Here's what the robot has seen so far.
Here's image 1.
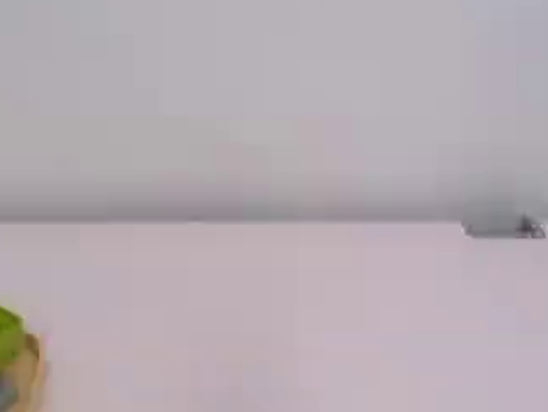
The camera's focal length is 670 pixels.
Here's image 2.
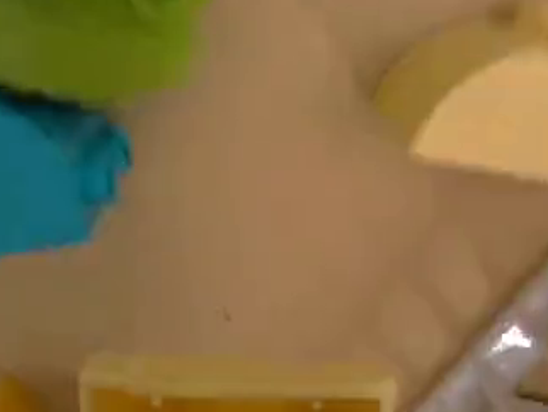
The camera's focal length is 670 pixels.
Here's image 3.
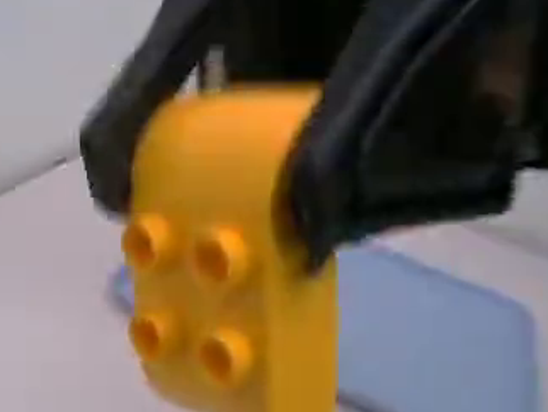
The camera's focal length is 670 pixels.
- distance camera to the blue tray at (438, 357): 62.0 centimeters
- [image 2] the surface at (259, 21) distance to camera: 12.0 centimeters
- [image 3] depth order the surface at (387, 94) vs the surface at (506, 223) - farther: the surface at (506, 223)
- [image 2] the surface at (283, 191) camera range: 13.4 centimeters
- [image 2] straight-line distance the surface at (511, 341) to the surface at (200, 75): 8.7 centimeters
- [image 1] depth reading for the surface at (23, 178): 56.7 centimeters
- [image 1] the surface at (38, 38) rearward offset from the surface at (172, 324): 8.4 centimeters
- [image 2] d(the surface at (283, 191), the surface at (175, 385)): 7.2 centimeters
